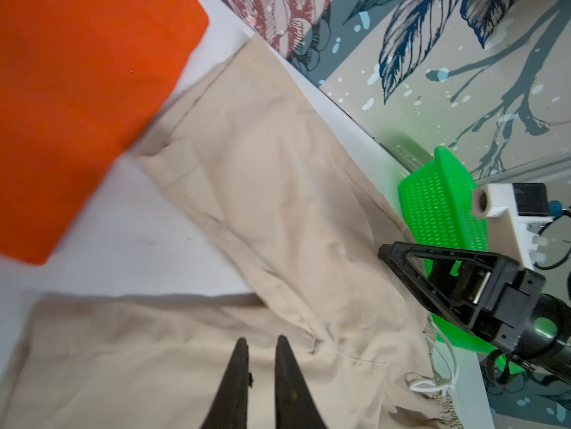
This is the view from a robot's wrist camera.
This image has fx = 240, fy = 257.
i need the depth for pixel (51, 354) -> 12.6 centimetres
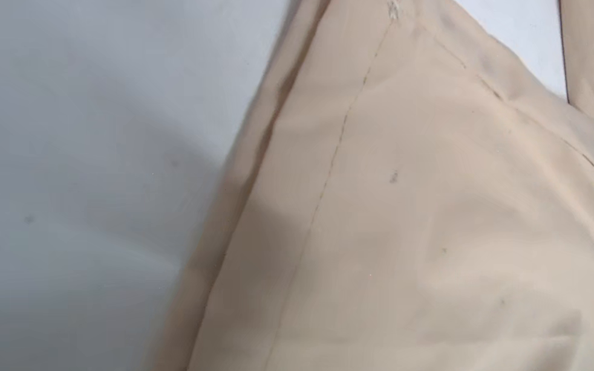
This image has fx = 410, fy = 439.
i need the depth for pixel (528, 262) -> 18.3 centimetres
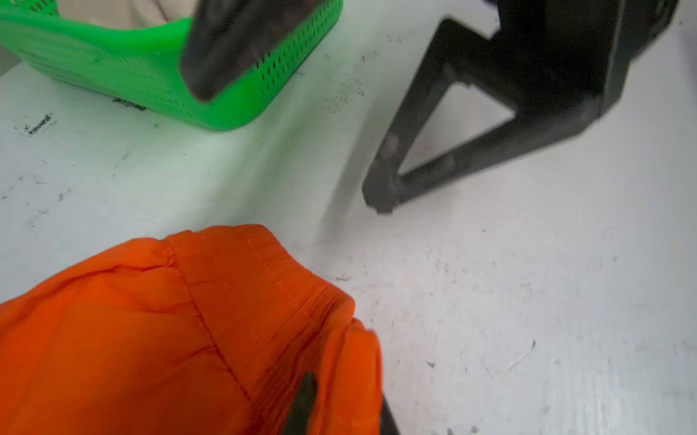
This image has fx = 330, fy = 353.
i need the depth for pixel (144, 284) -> 16.4 centimetres
